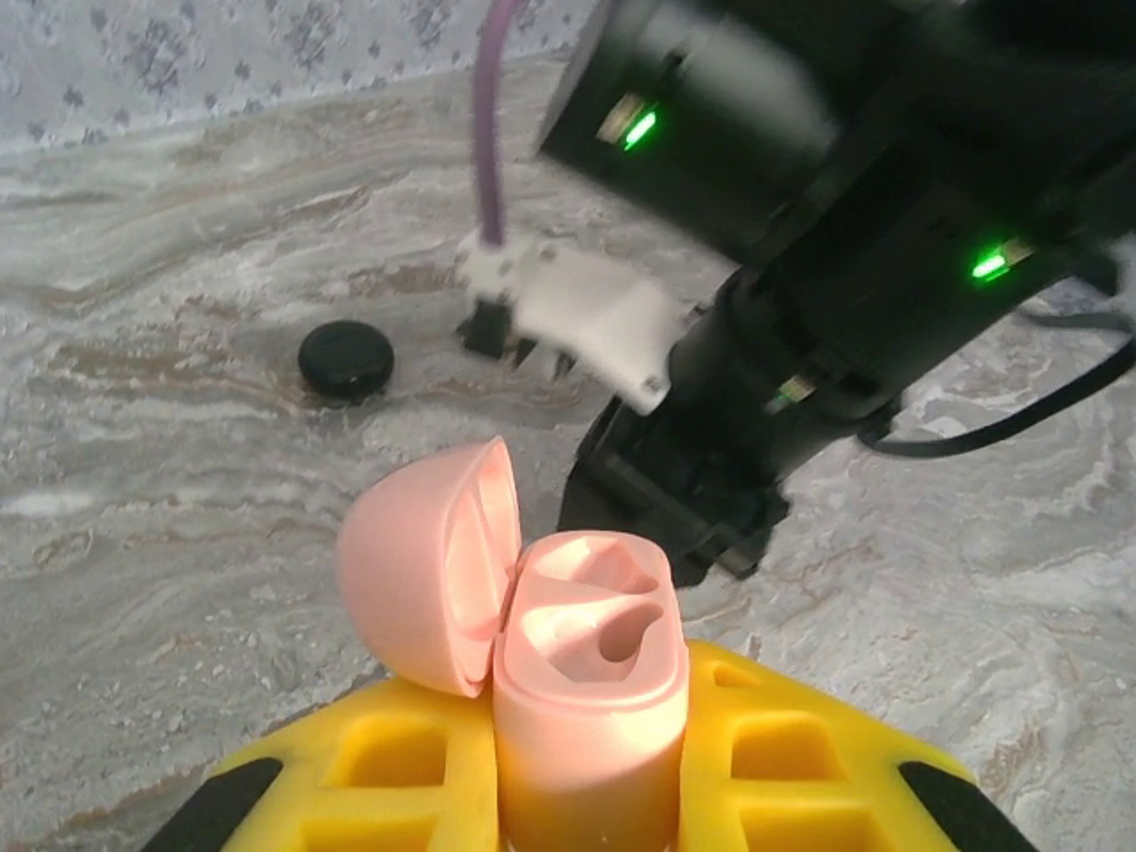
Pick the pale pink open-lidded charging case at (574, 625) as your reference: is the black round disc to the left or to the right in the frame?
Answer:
Left
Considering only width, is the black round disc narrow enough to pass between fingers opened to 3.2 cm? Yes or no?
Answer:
No
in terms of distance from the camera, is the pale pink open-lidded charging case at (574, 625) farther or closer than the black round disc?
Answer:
Closer
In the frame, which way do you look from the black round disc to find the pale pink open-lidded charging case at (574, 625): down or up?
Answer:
Down
